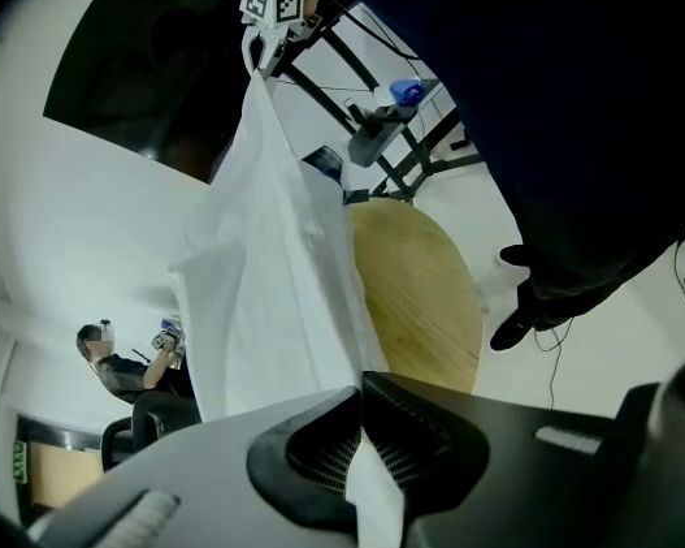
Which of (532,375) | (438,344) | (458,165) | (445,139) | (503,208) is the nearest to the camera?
(438,344)

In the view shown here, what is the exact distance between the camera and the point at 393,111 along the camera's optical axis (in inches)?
24.11

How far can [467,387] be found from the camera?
0.632 ft

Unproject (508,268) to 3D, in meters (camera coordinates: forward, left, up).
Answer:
(0.704, -0.736, 0.028)

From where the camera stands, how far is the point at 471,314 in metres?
0.218

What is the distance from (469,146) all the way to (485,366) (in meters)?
1.279

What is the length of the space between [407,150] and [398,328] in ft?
4.288

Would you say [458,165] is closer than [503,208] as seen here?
No

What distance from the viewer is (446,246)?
268 mm

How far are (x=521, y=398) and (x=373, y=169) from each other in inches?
57.91

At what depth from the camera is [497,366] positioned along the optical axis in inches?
24.84

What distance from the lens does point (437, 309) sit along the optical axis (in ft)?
0.818

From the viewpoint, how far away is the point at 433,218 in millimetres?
1036

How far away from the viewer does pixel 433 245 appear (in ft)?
0.925

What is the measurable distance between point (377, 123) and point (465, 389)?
844 millimetres

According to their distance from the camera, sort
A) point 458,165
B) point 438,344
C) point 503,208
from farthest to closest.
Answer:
1. point 458,165
2. point 503,208
3. point 438,344

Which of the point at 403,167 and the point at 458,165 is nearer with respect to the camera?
the point at 458,165

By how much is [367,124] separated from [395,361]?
0.794 m

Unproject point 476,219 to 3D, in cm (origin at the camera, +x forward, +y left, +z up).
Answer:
(85.8, -67.8, 28.6)

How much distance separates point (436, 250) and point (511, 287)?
718 mm

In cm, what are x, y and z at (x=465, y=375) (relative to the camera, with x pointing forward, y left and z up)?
(19.8, -15.0, -12.5)

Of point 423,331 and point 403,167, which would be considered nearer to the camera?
point 423,331

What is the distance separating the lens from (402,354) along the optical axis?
10.30 inches
